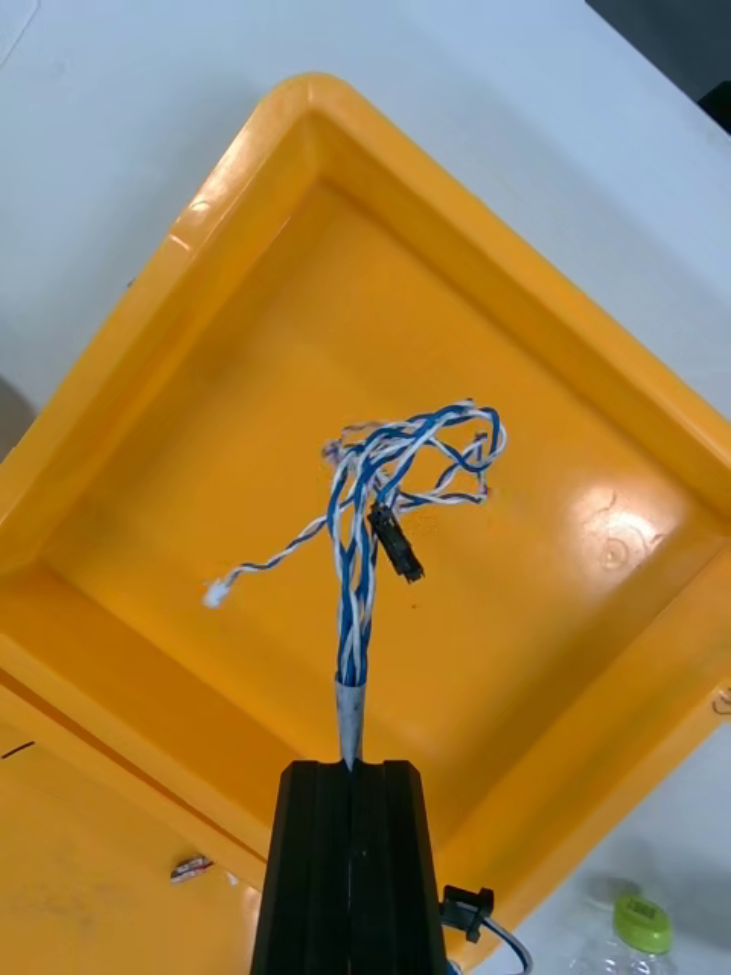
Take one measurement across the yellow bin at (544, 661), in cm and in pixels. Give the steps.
Real span ~ 32.8 cm
Edges: (93, 341), (673, 763)
Apparent span = sqrt((673 - 93)**2 + (763 - 341)**2) = 717 px
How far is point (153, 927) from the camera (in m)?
0.39
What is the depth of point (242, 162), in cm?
24.6
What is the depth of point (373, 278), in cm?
32.2
